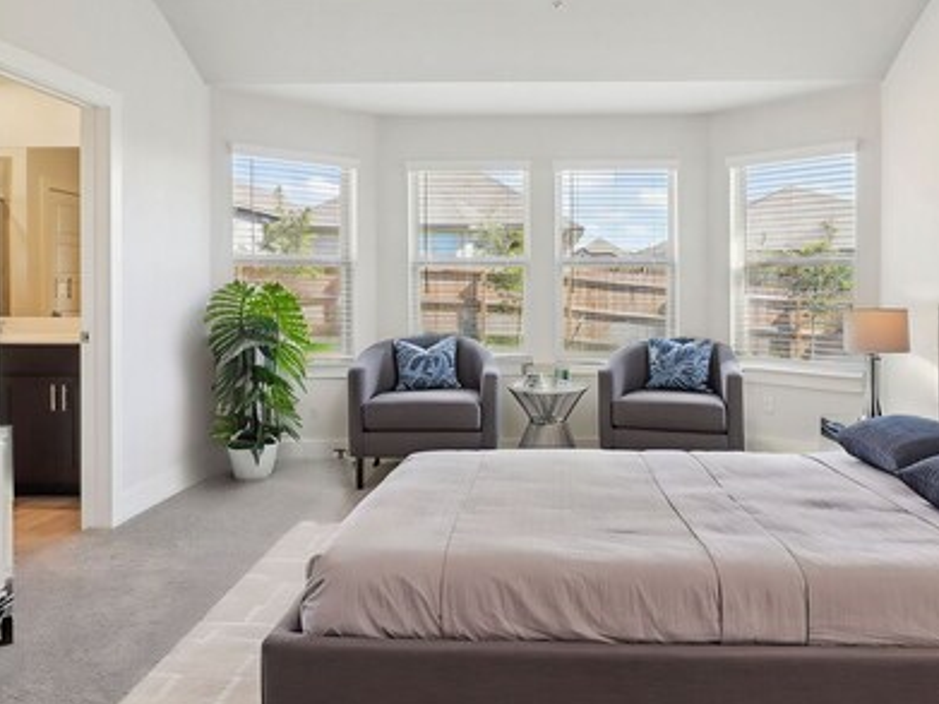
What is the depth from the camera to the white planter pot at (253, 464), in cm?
497.7
